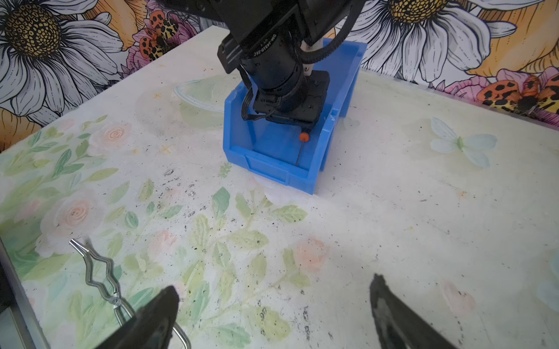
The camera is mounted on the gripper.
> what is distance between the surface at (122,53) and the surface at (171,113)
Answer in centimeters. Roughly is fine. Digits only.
32
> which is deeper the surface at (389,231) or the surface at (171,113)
surface at (171,113)
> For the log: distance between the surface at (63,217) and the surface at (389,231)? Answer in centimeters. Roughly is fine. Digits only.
53
